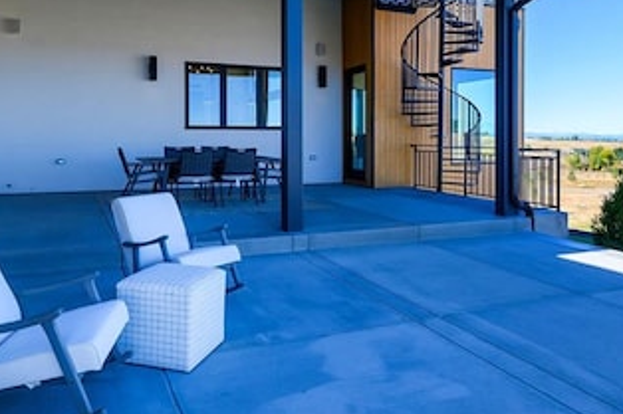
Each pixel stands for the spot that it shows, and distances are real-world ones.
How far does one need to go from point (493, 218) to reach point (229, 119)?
203 inches

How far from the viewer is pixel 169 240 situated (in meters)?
3.86

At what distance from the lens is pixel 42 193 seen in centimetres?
849

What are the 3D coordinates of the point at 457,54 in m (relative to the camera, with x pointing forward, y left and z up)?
(9.55, -2.68, 2.83)

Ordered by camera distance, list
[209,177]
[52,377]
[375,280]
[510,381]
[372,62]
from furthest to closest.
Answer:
[372,62]
[209,177]
[375,280]
[510,381]
[52,377]

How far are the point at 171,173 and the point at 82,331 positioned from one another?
517cm

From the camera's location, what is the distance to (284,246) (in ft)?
17.6

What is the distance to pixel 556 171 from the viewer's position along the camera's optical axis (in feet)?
23.4

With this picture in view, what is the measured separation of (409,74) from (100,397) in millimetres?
8452

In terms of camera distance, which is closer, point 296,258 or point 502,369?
point 502,369

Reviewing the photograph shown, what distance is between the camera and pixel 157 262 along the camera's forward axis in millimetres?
3664

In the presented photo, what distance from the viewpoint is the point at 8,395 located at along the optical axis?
101 inches

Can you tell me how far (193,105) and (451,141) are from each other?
4794mm

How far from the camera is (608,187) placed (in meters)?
25.3

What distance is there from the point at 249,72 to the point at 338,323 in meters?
7.12

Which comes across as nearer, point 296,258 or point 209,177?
point 296,258

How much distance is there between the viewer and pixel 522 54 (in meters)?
9.77

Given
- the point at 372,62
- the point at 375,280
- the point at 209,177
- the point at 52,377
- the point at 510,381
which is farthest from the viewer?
the point at 372,62

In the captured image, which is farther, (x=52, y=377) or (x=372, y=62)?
(x=372, y=62)

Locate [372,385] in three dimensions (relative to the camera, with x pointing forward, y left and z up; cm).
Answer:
(268, -29, -84)

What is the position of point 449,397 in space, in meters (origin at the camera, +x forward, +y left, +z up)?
(2.58, -0.63, -0.86)

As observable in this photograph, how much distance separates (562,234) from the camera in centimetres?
710

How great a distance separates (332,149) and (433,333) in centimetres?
745
